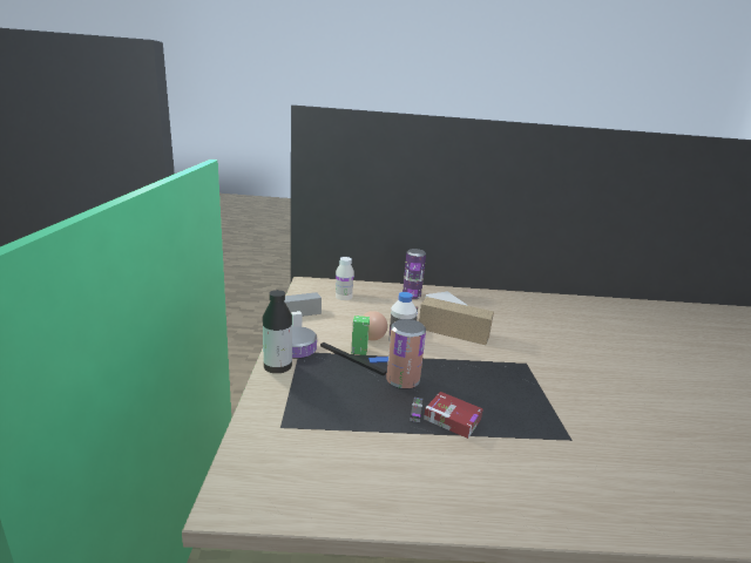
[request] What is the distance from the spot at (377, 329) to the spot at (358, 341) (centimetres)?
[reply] ~5.9 centimetres
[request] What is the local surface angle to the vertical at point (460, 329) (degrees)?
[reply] ~0 deg
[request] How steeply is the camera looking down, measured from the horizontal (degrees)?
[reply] ~22 deg
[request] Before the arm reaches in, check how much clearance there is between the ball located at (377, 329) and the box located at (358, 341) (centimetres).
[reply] ~1.5 centimetres
